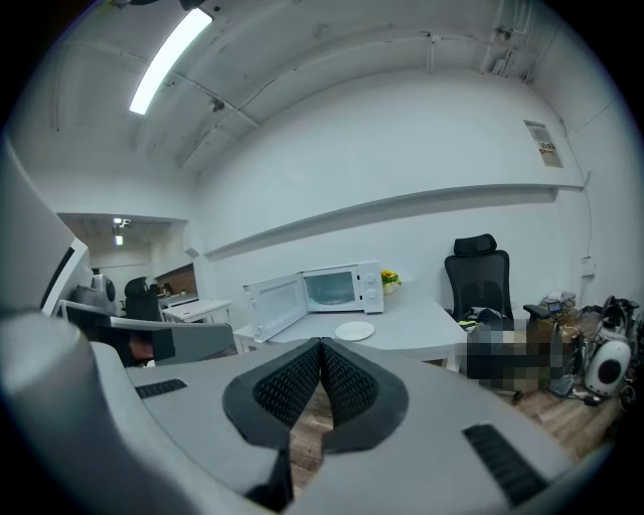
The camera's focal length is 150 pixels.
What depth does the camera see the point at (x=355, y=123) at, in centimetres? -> 118.4cm.
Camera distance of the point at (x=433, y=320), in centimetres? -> 50.7cm.
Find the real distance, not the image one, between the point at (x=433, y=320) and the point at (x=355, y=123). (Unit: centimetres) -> 174.3cm.
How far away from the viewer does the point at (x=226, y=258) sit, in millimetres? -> 2162mm.
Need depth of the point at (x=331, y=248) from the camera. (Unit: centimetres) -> 151.1cm.
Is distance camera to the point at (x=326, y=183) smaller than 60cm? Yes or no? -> No.
